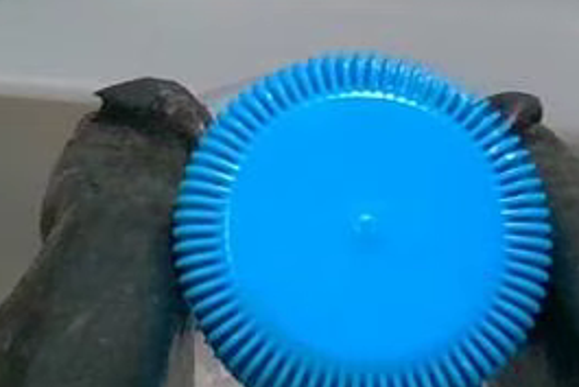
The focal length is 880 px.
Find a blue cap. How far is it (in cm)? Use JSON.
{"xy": [363, 217], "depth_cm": 7.2}
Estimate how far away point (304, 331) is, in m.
0.069
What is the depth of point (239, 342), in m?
0.070
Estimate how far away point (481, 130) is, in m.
0.074
